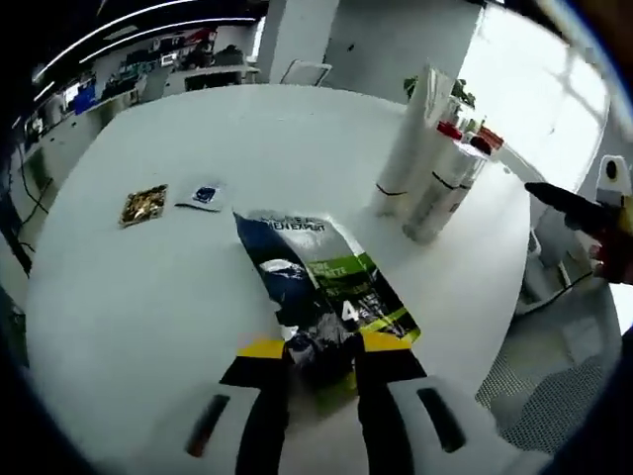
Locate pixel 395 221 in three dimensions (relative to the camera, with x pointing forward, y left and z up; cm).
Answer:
(25.0, -9.2, 1.9)

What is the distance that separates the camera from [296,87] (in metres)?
0.804

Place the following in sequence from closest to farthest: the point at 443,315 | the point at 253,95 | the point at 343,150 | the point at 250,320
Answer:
the point at 250,320 → the point at 443,315 → the point at 343,150 → the point at 253,95

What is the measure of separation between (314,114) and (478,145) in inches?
48.86

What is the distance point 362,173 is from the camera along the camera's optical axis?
1.025 feet

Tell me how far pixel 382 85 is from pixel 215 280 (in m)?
3.096

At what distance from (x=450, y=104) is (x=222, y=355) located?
1.046 feet

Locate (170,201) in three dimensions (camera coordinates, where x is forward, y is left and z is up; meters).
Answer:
(0.200, 0.180, 0.042)

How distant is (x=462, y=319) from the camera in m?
0.170

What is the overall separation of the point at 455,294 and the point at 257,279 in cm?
20.4

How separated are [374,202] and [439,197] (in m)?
0.083

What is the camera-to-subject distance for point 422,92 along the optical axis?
5.47 inches

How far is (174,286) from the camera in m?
0.141

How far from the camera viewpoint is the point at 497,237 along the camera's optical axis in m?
0.293

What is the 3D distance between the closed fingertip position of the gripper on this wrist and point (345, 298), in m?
0.022

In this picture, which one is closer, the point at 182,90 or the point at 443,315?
the point at 443,315

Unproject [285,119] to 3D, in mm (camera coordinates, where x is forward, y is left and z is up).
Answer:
(428, 84, 273)

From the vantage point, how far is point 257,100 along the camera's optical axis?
0.532 meters

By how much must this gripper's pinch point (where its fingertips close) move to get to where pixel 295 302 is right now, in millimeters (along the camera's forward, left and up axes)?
(-13, 12, 14)

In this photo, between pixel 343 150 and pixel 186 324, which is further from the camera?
pixel 343 150

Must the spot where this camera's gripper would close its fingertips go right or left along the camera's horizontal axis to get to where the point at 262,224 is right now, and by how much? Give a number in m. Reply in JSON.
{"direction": "left", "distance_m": 0.039}

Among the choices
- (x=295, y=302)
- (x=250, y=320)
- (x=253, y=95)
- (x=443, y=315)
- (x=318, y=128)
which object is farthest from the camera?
(x=253, y=95)

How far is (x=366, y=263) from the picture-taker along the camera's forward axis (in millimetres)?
159

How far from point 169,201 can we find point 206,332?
0.544 feet

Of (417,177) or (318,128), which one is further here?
(318,128)

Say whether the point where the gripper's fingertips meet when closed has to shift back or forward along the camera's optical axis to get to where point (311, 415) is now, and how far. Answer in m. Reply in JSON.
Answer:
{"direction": "back", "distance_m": 0.022}

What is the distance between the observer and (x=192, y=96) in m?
0.551
